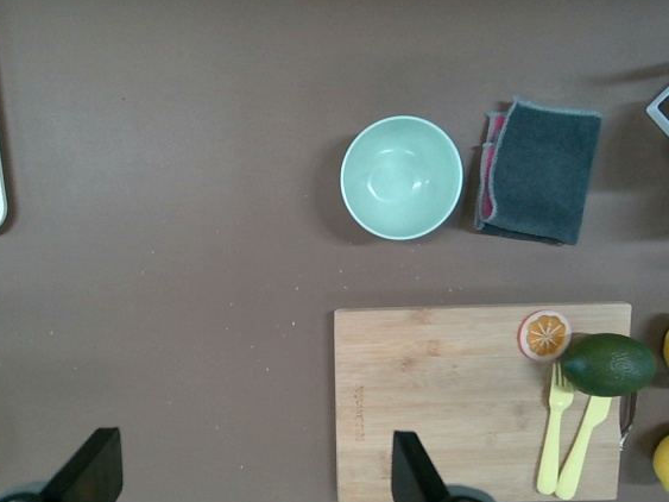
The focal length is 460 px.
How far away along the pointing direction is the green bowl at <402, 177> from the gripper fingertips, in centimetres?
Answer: Along where the gripper points, the separation between its tips and the green bowl at <402, 177> is 34 cm.
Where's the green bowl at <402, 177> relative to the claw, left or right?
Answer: To grasp the green bowl at <402, 177>, the jaws have to slide right.
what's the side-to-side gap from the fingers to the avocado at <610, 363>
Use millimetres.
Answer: The sideways correction needed to align the end effector with the avocado at <610, 363> is 332 mm to the right.
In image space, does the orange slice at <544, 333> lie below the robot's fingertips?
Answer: No.
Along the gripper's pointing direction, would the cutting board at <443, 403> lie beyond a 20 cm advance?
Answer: yes
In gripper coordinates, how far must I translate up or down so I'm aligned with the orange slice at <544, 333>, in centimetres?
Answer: For the arm to point straight at the orange slice at <544, 333>, its up/down shift in gripper coordinates is 5 cm down.
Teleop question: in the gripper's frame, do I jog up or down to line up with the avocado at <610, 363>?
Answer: In the end effector's frame, the vertical direction toward the avocado at <610, 363> is down.
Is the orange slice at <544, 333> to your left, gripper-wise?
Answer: no
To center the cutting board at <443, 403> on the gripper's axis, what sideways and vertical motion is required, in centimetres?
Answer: To line the gripper up with the cutting board at <443, 403> in its own frame, it should move 19 cm to the right and 13 cm down.
